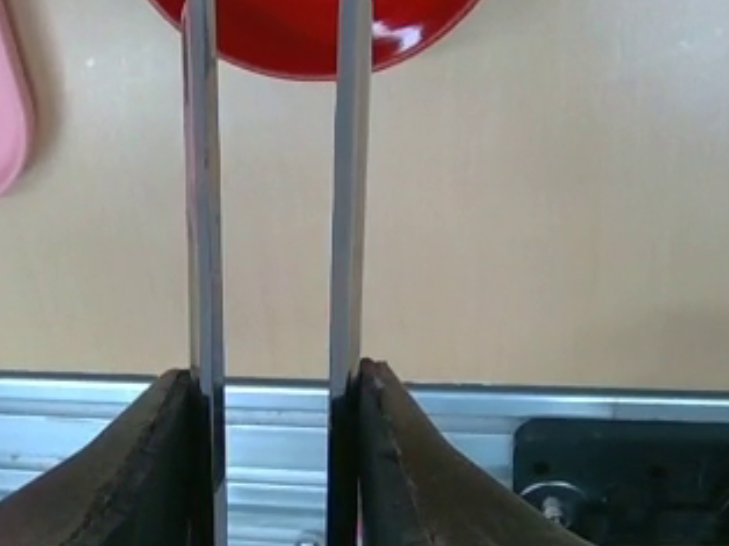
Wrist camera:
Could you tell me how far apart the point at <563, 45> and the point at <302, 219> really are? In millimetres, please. About 98mm, straight-line.
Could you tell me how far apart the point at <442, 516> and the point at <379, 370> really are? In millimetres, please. About 58mm, straight-line.
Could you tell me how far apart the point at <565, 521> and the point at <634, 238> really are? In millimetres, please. About 117mm, straight-line.
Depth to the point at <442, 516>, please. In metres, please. Its depth is about 0.086m.
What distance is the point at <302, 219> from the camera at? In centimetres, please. The depth is 30.4cm.
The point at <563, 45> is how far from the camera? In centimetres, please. Close to 26.6cm.
